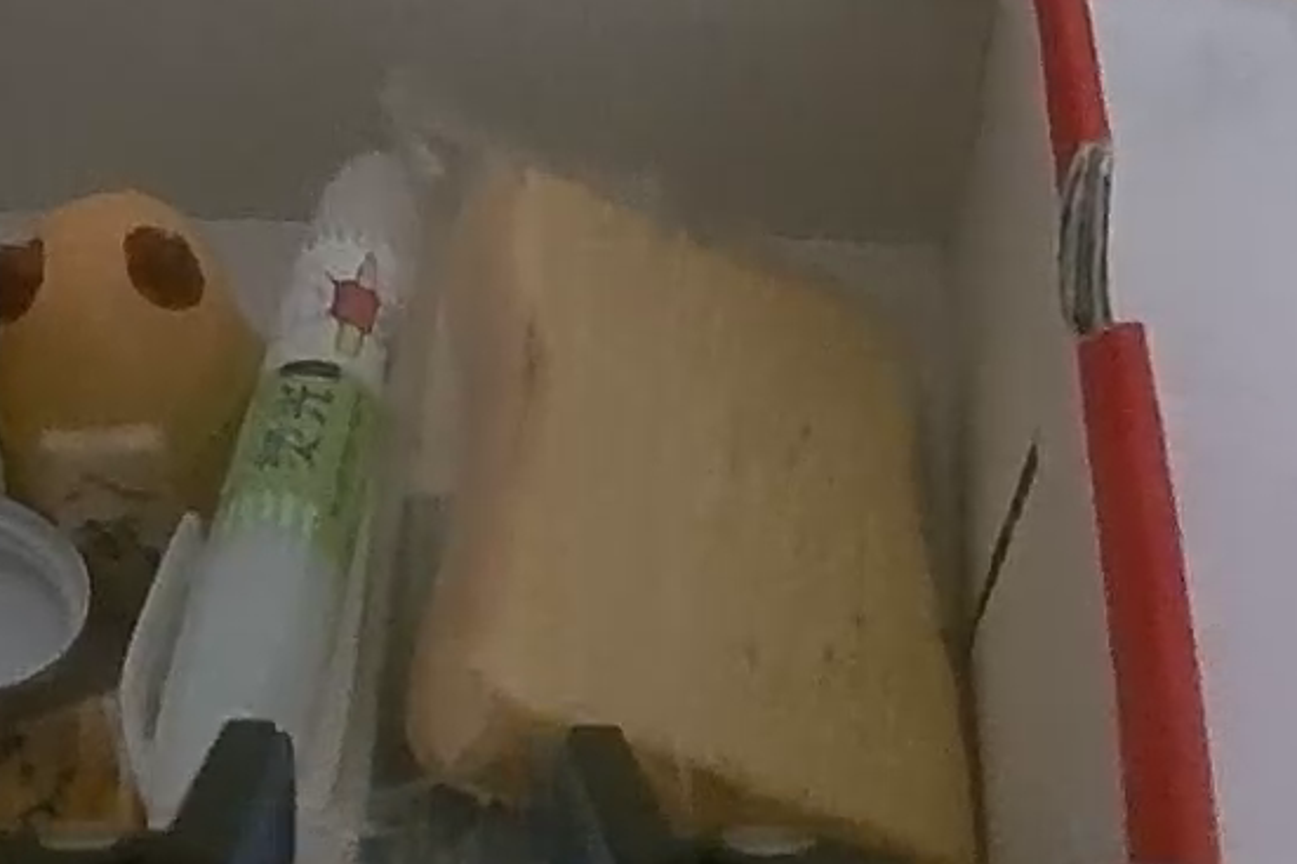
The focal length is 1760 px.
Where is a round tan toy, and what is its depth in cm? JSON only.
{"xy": [130, 354], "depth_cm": 24.6}
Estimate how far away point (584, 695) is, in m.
0.205
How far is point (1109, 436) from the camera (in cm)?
17.7
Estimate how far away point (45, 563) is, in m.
0.252
